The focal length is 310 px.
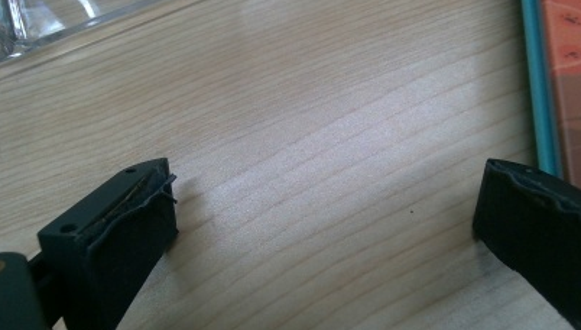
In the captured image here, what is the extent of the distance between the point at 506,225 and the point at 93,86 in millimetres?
134

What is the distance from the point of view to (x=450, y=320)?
8.7 cm

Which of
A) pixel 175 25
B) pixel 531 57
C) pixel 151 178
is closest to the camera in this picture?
pixel 151 178

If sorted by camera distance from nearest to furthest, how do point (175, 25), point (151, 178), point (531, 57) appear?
point (151, 178)
point (531, 57)
point (175, 25)

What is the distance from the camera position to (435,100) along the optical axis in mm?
107

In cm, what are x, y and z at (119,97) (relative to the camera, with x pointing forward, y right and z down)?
(10.9, -6.0, -2.4)

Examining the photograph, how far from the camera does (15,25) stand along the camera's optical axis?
4.70 inches

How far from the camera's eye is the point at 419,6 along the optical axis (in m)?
0.119

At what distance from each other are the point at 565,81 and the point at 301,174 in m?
0.078

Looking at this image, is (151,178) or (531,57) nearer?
(151,178)

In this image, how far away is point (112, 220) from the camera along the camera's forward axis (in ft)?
0.204

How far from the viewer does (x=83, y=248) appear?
0.055 metres

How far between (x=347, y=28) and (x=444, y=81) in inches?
1.57

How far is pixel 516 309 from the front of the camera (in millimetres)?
88

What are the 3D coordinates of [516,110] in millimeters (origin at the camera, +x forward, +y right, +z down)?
(106, 77, -19)

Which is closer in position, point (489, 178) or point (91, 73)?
point (489, 178)

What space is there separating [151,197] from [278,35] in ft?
0.247

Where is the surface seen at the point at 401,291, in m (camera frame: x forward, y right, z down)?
(0.089, 0.032, 0.036)

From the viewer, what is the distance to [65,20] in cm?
12.0

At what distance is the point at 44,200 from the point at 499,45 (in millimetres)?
165

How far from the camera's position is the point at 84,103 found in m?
0.109

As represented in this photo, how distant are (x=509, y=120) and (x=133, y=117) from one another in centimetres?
12.8

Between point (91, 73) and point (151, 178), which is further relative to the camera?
point (91, 73)
